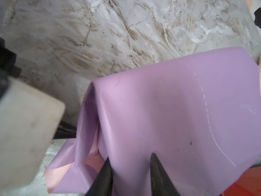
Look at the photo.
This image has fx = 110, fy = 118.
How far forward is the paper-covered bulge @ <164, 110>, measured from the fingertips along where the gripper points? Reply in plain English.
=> 2.0 centimetres forward.
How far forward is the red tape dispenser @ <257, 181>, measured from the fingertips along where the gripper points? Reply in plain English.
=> 3.7 centimetres forward.
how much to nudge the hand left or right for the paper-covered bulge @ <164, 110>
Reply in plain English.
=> 3.0 centimetres to the right to line up with the paper-covered bulge @ <164, 110>.
